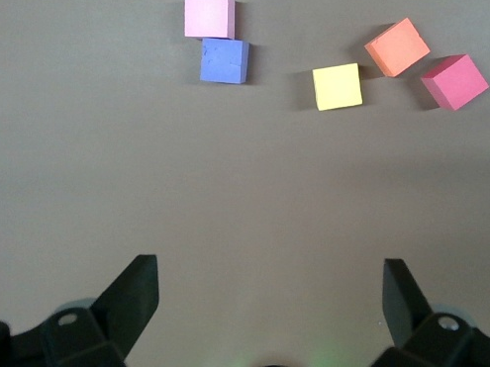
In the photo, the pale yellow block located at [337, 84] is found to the right of the gripper.
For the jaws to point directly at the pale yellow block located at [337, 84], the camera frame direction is up.
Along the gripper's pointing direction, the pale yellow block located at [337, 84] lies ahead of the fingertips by 40.1 cm.
